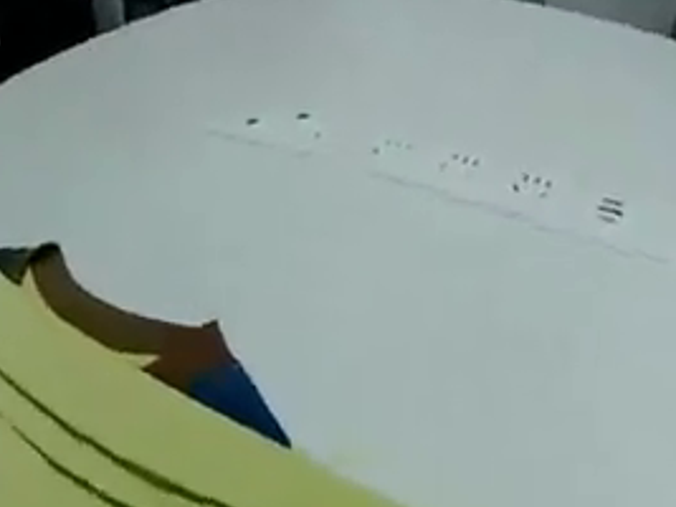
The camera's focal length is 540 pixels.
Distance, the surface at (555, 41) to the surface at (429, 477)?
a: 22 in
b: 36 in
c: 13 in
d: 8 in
a
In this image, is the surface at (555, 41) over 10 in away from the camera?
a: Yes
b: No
a
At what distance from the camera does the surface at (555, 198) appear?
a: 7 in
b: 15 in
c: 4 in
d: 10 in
d
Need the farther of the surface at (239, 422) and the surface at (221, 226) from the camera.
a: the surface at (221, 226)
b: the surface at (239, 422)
a
